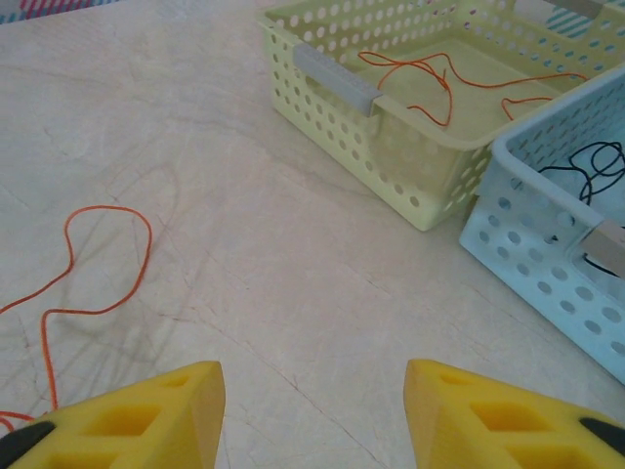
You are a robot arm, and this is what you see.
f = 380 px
The surface at <513, 437> lies at a distance from the surface at <308, 449> of about 14.6 centimeters.
The surface at <92, 383> is at a depth of 19.6 centimeters.
The scene depth at the surface at <546, 390> is 20.5 centimeters.
The surface at <110, 138> sits 32.1 centimeters from the camera.
From the viewpoint of this photo, the surface at <122, 63> is 39.7 centimeters away.
